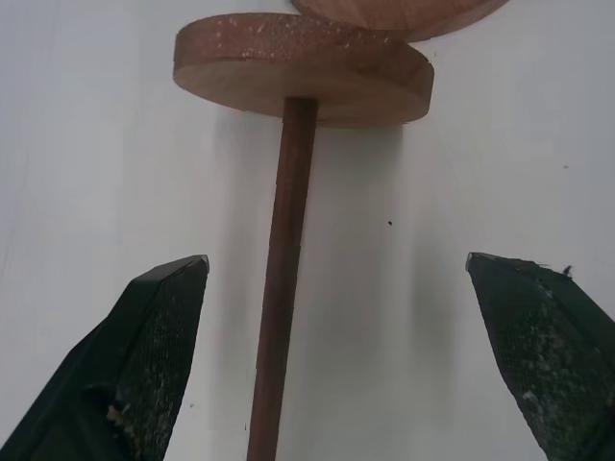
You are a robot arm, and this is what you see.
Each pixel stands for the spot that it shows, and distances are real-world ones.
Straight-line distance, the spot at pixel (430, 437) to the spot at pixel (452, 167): 0.11 m.
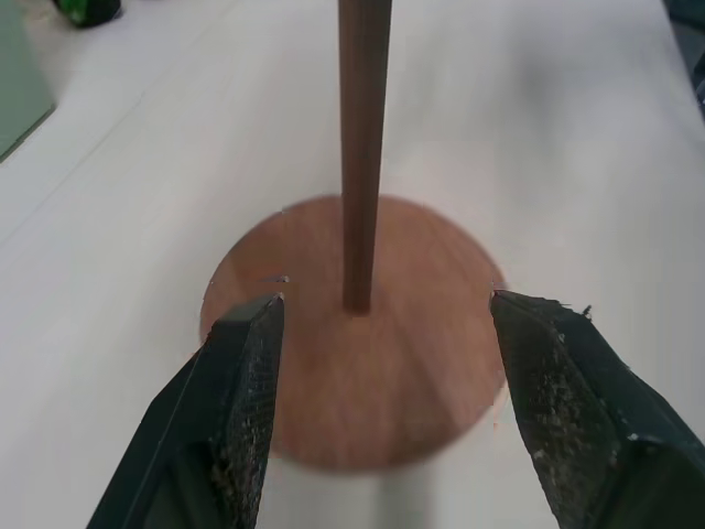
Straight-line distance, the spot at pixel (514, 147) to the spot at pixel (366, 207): 0.19 m.
